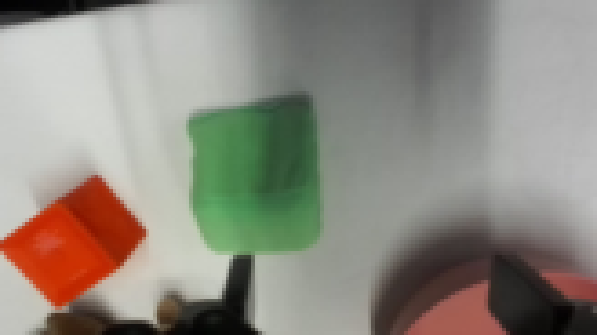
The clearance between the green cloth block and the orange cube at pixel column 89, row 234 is 5.2 centimeters.
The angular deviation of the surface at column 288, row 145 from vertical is 54°.
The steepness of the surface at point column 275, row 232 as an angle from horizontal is 33°.
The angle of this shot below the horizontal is 74°.
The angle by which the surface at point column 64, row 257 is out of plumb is 87°.
